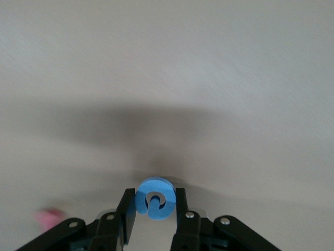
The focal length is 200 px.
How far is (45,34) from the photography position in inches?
6.14

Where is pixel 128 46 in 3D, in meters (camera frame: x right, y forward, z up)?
(-0.031, 0.155, 0.061)

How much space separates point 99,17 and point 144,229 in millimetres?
177

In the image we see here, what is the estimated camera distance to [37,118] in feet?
0.539

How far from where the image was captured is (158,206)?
148 millimetres

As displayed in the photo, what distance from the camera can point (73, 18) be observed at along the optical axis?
0.505 feet

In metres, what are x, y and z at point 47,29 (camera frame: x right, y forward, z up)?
(-0.094, 0.156, 0.076)

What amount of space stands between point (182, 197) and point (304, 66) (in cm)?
13.4

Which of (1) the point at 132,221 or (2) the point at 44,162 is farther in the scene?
(2) the point at 44,162

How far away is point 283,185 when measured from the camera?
0.164m

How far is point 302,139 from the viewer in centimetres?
15.9

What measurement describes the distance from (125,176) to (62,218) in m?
0.069

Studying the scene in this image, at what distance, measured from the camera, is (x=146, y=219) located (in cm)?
17.2

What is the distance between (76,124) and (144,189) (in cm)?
7.7

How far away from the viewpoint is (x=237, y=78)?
15.5 centimetres

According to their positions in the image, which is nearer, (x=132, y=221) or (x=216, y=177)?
(x=132, y=221)

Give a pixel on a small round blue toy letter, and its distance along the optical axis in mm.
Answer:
(155, 198), 149 mm
